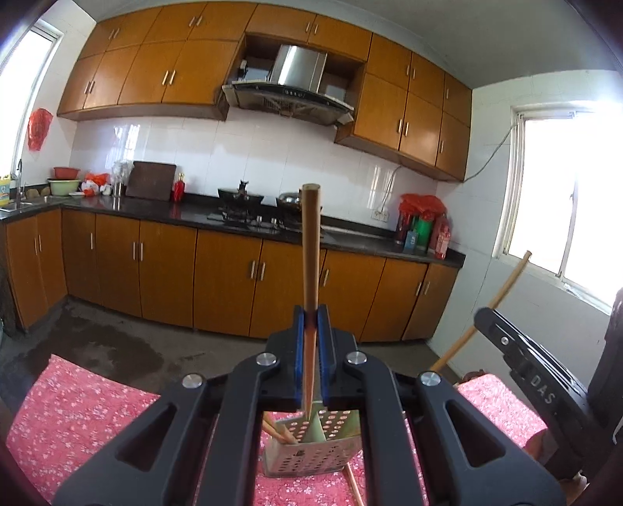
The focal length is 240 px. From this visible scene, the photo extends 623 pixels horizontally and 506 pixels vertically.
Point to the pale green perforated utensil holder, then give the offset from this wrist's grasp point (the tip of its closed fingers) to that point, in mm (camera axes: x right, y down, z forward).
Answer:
[312,454], offset (3, 211, 89)

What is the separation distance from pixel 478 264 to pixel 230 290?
176.7 cm

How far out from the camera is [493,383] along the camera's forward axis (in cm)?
51.7

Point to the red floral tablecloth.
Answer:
(78, 413)

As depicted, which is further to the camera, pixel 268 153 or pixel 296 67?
pixel 268 153

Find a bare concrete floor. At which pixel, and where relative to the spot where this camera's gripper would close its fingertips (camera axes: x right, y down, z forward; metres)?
[117, 343], offset (-1.183, 0.510, 0.910)

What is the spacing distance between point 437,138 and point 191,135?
1.933 meters

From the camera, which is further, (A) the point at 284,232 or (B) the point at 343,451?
(A) the point at 284,232

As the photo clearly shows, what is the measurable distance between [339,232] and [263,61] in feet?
5.155

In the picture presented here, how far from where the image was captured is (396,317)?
1.669m

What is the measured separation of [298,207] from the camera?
1481 millimetres

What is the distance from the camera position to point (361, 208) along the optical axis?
1.980m

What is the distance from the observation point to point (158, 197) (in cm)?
153.1

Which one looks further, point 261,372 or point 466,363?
point 466,363

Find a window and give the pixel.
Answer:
(565, 187)

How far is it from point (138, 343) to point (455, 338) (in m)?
2.279

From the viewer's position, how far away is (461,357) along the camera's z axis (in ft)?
4.913

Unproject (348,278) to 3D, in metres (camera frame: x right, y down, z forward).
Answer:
(0.241, 0.152, 1.488)

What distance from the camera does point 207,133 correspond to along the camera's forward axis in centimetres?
156.0

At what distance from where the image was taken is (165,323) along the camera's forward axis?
139.8 centimetres

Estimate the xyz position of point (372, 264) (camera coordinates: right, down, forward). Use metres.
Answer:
(0.396, 0.065, 1.493)

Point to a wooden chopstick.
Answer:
(310, 249)
